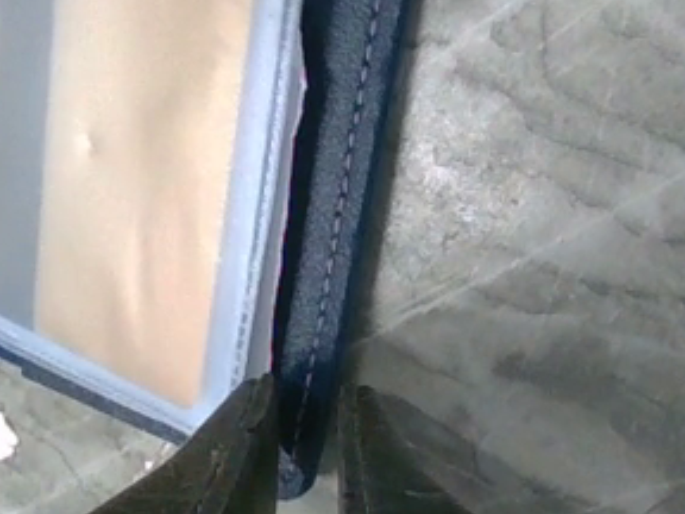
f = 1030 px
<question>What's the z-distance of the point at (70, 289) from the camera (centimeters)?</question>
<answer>16.5cm</answer>
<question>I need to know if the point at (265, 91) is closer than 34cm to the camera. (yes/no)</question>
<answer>yes</answer>
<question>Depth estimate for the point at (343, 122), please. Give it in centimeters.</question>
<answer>13.9cm</answer>
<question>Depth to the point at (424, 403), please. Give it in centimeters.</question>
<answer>14.7cm</answer>
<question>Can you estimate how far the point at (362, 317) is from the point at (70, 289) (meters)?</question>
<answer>0.049m</answer>
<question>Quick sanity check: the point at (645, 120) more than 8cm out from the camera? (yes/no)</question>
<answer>yes</answer>
